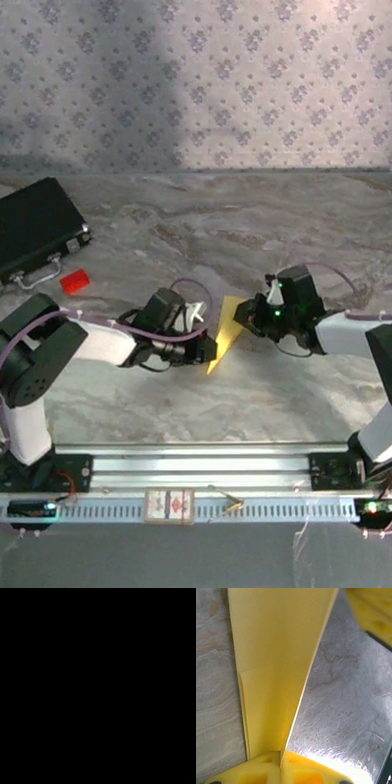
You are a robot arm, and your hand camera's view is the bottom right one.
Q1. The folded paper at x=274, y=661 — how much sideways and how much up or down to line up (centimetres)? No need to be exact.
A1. 0 centimetres left, 5 centimetres up

